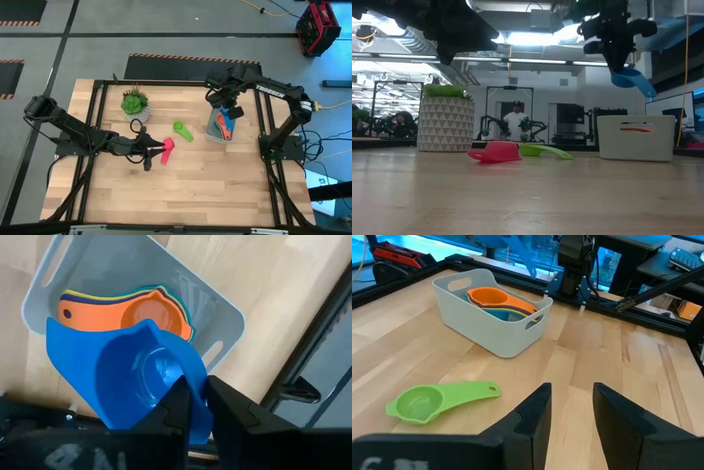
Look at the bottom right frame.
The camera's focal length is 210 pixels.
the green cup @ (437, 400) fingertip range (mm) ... 229
